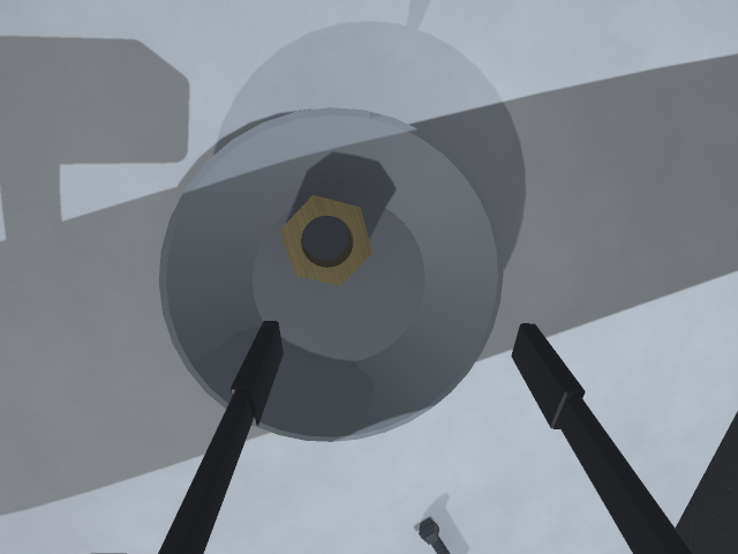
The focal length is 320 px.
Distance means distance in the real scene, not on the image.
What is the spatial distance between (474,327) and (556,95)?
137mm

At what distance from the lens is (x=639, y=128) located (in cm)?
19.3

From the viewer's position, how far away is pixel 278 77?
15.6 cm

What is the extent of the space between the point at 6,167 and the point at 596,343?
0.342 meters

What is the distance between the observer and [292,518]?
0.698ft

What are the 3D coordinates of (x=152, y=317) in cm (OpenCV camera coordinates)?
(-11.4, 2.2, 17.1)

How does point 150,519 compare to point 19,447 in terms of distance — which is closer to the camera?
point 19,447

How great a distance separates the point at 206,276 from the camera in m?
0.157

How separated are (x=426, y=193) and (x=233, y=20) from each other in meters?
0.119

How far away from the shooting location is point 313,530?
0.713ft

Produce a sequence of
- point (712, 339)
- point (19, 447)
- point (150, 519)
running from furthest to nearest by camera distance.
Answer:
point (712, 339)
point (150, 519)
point (19, 447)

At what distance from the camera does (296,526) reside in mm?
215

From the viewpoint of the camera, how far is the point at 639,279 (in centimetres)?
21.7

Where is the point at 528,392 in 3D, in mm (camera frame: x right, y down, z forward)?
(109, 79, 222)

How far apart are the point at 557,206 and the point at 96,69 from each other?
9.64 inches

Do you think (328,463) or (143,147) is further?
(328,463)

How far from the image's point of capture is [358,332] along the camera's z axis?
188mm
